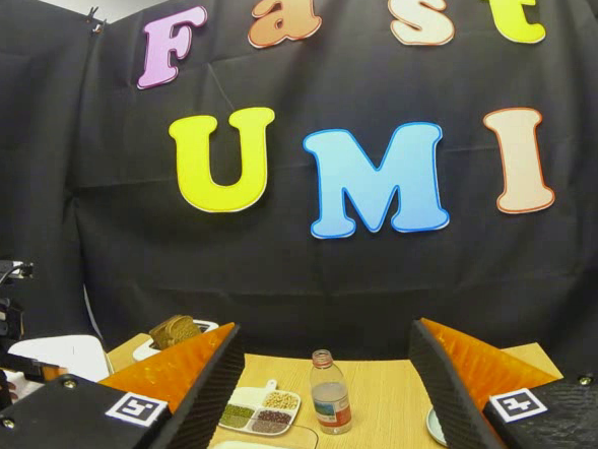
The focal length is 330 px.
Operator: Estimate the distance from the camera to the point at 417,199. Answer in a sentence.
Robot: It's 0.74 m away.
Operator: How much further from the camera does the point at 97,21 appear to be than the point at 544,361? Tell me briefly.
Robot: 0.36 m behind.
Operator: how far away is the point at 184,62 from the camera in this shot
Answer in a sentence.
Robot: I'd say 0.88 m.
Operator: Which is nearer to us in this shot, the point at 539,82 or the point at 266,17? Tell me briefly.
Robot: The point at 539,82, by the look of it.
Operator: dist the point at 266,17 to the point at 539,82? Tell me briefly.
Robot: ~0.83 m
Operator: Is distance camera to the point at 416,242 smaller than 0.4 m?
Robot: nope
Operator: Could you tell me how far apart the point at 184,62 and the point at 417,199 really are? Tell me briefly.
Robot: Somewhere around 0.85 m.
